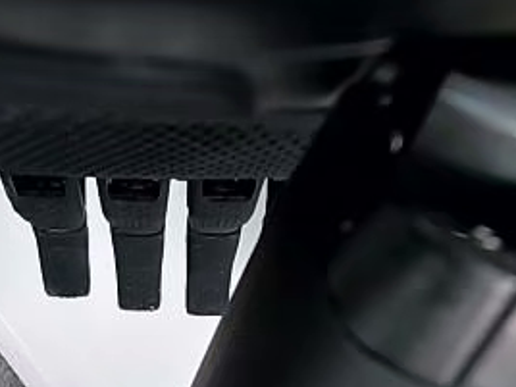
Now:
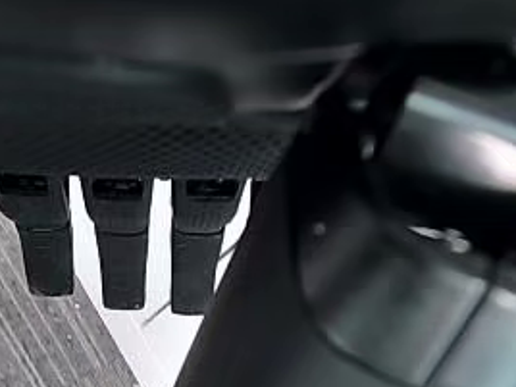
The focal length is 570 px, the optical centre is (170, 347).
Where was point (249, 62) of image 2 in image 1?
moved
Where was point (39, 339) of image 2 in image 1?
out of view
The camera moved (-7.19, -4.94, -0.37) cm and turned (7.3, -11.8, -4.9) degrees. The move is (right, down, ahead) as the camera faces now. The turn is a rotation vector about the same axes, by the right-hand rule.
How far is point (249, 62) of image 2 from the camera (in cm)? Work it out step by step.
Same point in image 1: it moved, so can't triangulate
Estimated depth ≈ 5.1 cm
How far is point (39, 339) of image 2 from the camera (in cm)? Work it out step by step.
Same point in image 1: out of view, so can't triangulate
Estimated depth ≈ 63.1 cm
